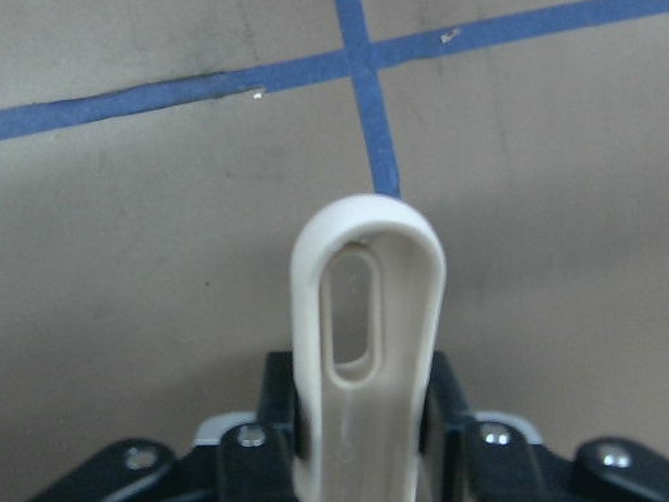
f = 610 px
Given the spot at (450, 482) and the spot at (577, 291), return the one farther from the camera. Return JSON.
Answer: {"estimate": "spot at (577, 291)"}
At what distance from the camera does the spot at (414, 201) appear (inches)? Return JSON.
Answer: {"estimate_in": 9.3}
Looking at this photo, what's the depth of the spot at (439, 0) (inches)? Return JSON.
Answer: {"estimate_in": 9.1}
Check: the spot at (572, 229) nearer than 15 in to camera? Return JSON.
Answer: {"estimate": true}
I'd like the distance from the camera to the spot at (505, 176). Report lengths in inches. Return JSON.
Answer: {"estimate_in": 9.5}
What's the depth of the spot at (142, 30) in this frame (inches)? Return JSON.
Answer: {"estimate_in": 8.5}
